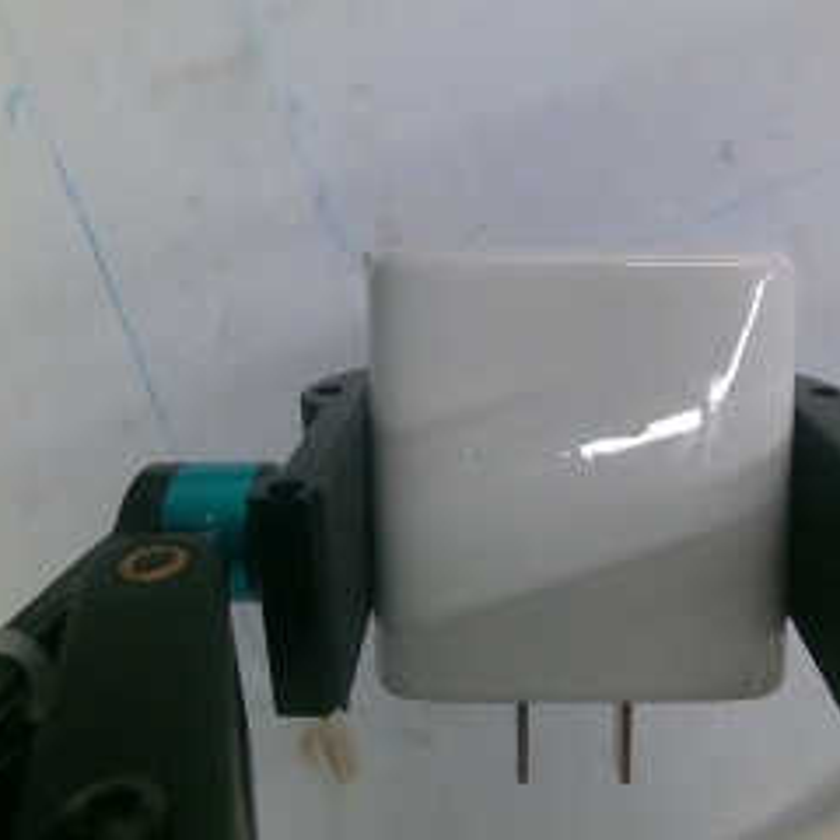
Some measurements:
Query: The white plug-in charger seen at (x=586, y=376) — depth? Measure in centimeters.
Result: 8.9 cm
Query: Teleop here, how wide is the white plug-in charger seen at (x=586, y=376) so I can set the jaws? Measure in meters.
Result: 0.049 m
